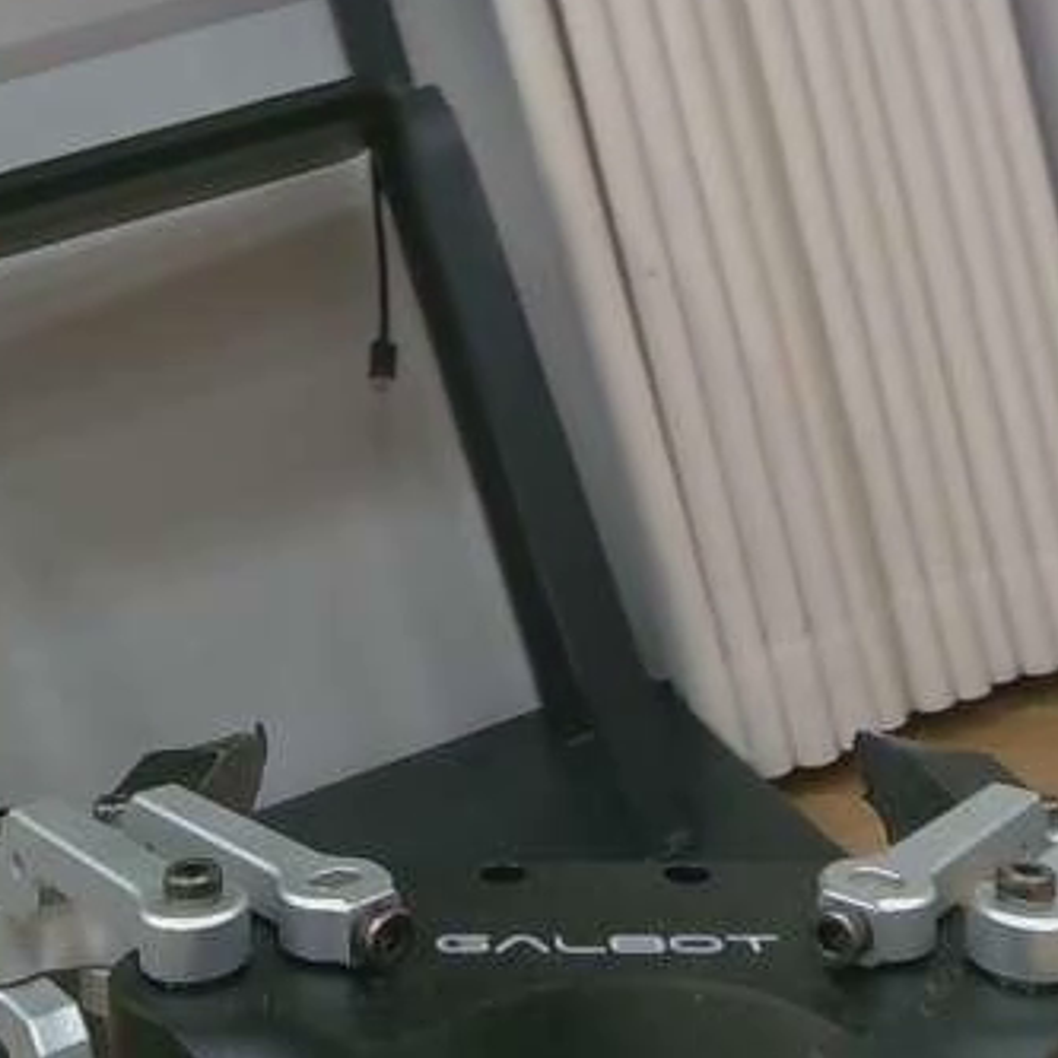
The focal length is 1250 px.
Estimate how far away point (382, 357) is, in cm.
88.1
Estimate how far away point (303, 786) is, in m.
1.057
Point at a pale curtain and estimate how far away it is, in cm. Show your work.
Position in the image: (773, 176)
Edges: (566, 247), (1037, 126)
Apparent size = √((1037 - 566)² + (247 - 126)²) = 486 px
Actual size ≈ 37.1 cm
Distance = focal length × actual size / apparent size = 1250 × 37.1 / 486 = 95.4 cm
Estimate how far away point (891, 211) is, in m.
0.919
